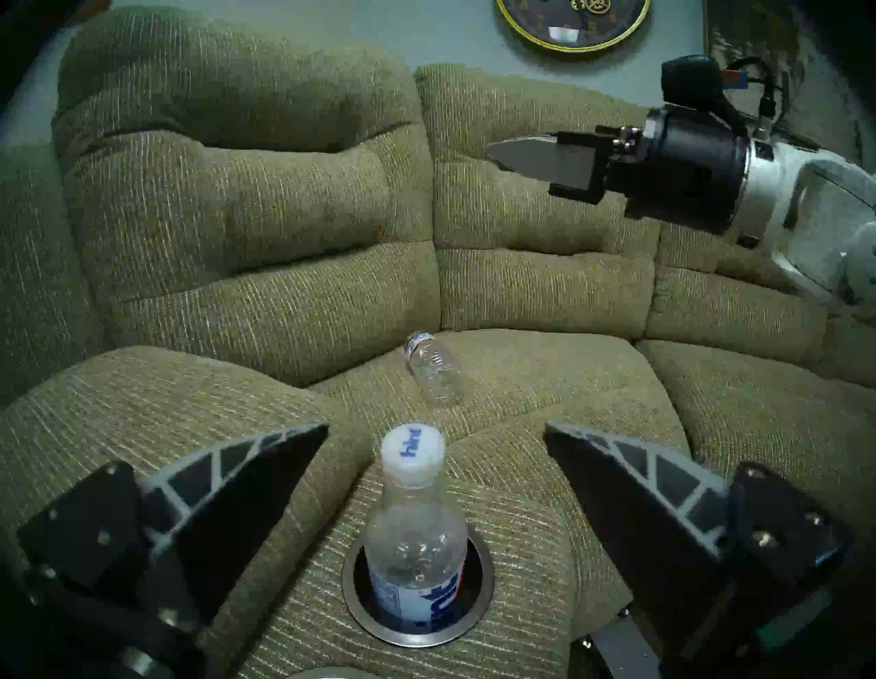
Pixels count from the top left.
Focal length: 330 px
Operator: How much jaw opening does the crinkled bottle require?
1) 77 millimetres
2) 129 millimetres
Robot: 1
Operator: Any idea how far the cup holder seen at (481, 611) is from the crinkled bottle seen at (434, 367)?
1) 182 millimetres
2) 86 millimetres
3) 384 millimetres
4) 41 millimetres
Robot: 3
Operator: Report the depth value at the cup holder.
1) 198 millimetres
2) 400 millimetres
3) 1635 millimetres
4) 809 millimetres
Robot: 1
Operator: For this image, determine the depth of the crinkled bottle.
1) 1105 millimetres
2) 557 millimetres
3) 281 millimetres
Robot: 2
